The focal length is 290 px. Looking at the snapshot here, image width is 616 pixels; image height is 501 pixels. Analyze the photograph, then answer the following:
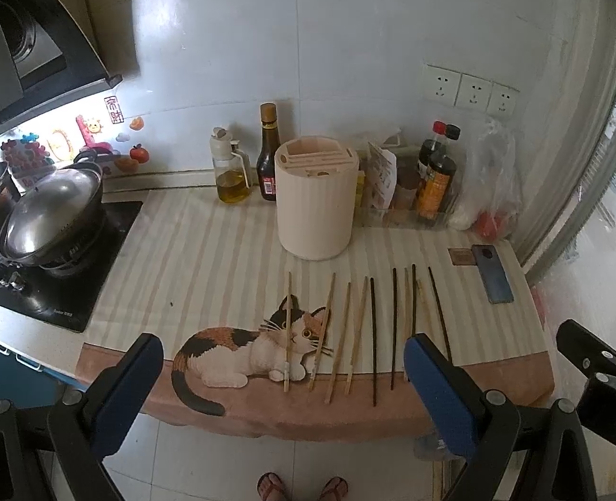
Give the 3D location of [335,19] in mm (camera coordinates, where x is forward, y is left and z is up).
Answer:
(425, -64, 438)

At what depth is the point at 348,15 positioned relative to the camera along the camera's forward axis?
417mm

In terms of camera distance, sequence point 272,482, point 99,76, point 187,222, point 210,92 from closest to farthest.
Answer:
1. point 99,76
2. point 210,92
3. point 187,222
4. point 272,482

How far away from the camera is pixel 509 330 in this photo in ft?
1.60

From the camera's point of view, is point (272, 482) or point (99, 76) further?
point (272, 482)

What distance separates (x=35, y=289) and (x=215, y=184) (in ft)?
1.92

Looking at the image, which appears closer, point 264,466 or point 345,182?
point 345,182

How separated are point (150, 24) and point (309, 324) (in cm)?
68.4

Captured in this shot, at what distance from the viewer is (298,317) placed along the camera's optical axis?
20.15 inches

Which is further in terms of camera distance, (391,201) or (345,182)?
(391,201)

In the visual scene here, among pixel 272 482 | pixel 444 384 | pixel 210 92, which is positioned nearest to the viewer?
pixel 444 384

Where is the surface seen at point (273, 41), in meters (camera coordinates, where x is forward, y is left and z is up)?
(0.463, 0.058, 0.411)

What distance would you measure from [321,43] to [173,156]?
464 millimetres

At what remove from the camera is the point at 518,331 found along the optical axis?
484 mm

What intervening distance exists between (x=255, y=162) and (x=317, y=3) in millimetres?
418

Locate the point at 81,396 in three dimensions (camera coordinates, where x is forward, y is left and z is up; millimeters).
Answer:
(62, 70, -47)

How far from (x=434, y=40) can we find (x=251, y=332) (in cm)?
67.4

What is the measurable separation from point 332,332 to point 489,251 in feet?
1.43

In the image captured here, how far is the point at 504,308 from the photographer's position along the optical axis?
20.41 inches

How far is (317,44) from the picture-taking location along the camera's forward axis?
46.8cm

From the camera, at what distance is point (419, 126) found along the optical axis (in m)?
0.60

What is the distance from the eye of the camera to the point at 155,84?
0.51 m

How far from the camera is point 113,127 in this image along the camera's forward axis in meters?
0.58
